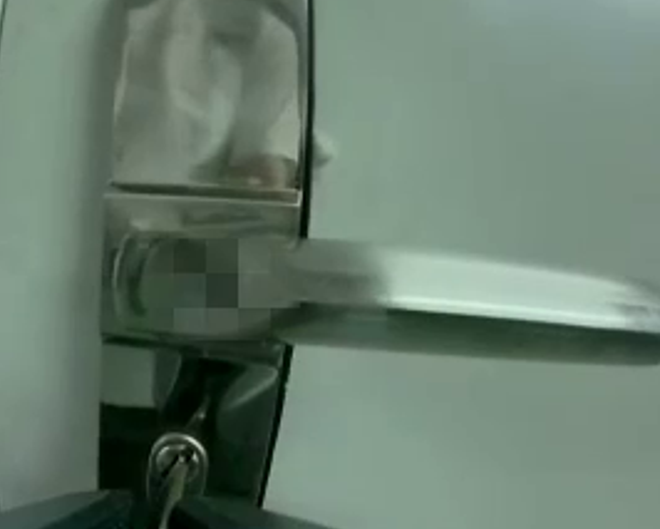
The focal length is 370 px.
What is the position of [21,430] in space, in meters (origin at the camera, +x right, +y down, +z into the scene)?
(-0.122, 0.070, 0.108)

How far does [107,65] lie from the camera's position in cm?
11.3

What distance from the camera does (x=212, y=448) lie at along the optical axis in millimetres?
123

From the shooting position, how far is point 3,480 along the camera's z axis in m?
0.105

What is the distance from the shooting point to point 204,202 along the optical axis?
11.2 cm

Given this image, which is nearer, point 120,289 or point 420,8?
point 120,289

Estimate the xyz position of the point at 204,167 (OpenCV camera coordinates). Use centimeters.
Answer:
(-3.7, -3.1, 11.2)

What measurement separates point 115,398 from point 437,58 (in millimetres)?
165

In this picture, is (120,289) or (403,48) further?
(403,48)

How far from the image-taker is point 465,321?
0.470 feet

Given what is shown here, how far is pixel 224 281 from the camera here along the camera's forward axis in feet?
0.371

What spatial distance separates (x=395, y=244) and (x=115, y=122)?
101mm

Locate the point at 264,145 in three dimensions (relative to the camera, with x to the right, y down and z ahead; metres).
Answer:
(-0.018, -0.037, 0.116)

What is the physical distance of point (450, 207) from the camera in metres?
0.137

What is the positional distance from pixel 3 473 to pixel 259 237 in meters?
0.154

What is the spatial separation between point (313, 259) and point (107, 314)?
70 mm

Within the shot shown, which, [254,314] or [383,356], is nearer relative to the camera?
[254,314]

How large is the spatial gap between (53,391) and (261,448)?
3.33 inches

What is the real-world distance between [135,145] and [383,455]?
141mm

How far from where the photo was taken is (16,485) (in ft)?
0.351

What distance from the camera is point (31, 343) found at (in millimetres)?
109
